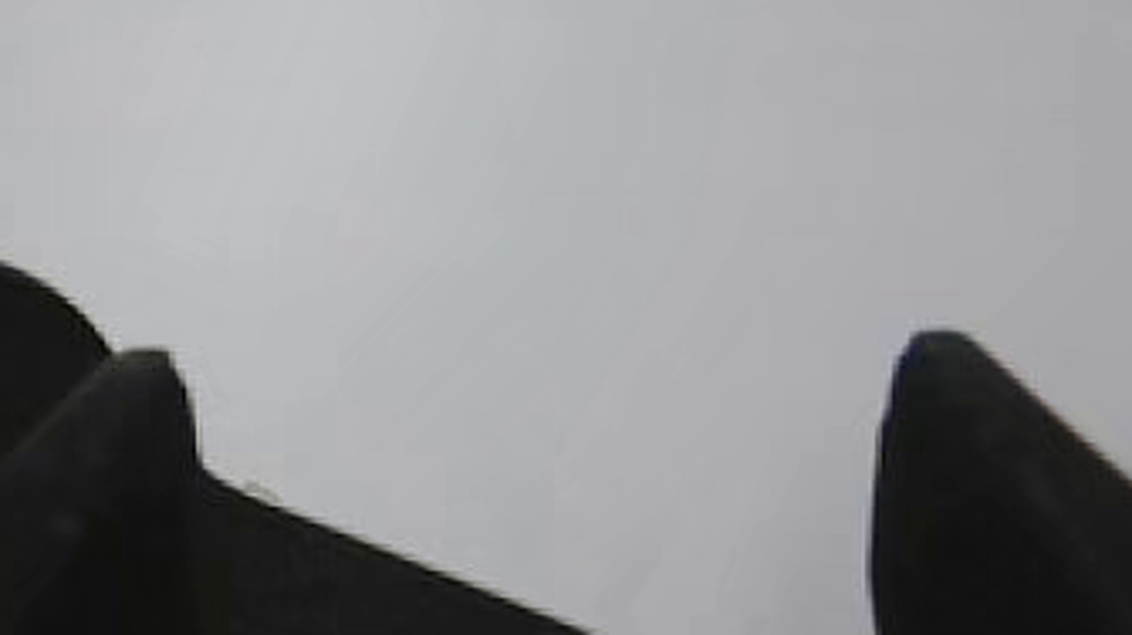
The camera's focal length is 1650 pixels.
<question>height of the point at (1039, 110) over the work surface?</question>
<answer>0.0 cm</answer>
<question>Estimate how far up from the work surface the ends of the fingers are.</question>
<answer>20.5 cm</answer>
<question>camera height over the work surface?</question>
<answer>32.8 cm</answer>
